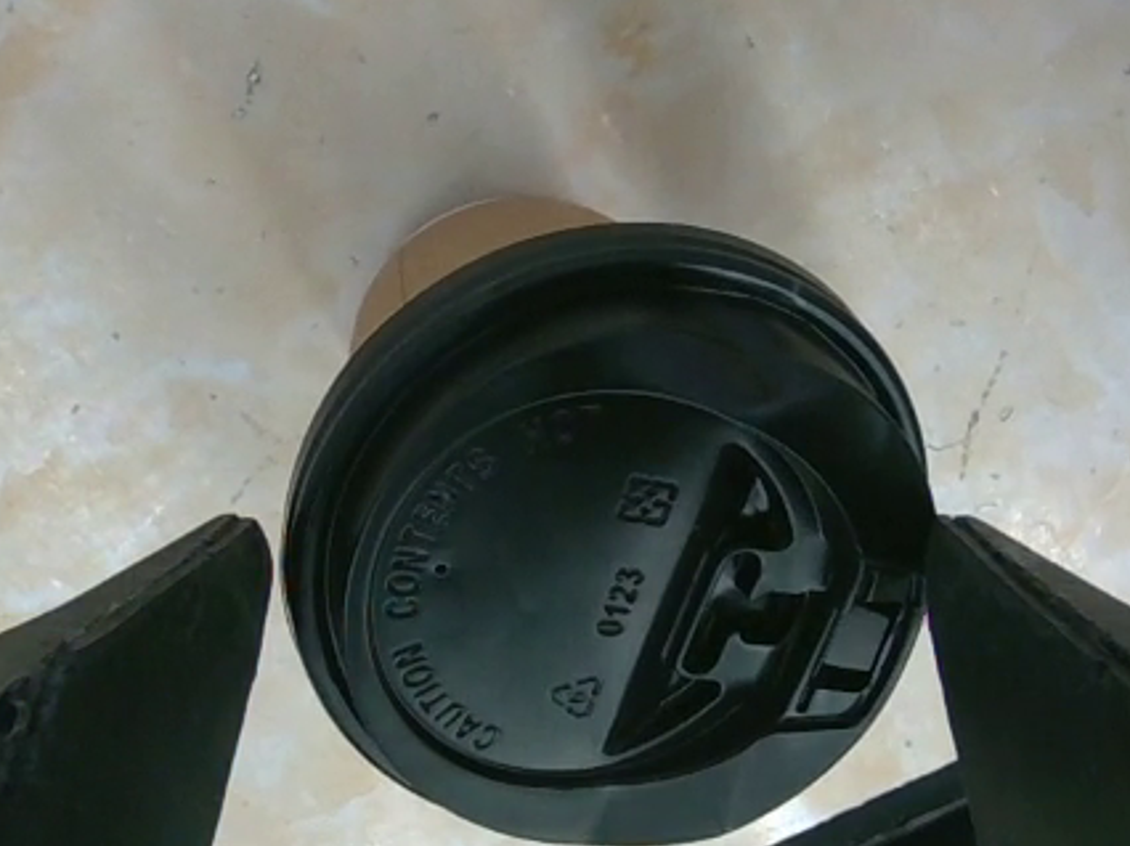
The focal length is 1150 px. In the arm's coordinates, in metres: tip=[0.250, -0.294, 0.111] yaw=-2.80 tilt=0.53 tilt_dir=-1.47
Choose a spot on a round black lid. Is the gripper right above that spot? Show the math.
Round black lid: pixel (608, 526)
Spot straight below the gripper: (592, 549)
Offset right in the picture: about 0.001 m
Offset up in the picture: about 0.008 m
Picture right, in the arm's axes = (cos(yaw), sin(yaw)) = (cos(-2.80), sin(-2.80)) = (-0.942, -0.335)
Picture up, in the arm's axes = (-sin(yaw), cos(yaw)) = (0.335, -0.942)
Move = offset right * picture right + offset up * picture up = 0.001 * (-0.942, -0.335) + 0.008 * (0.335, -0.942) = (0.002, -0.008) m
Target = tip + move = (0.250, -0.294) + (0.002, -0.008) = (0.252, -0.302) m
Length of the move = sqrt(0.002^2 + (-0.008)^2) = 0.008 m
Lined up (within 0.02 m)? 0.008 < 0.02, so yes
